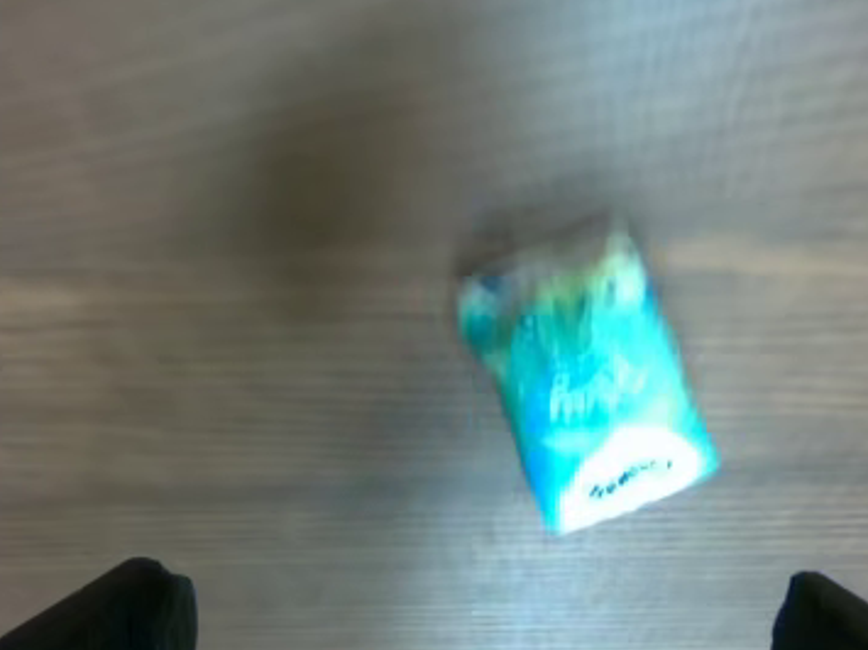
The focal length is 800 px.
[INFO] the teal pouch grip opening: 4.8 cm
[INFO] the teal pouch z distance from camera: 20.5 cm
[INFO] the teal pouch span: 7.9 cm
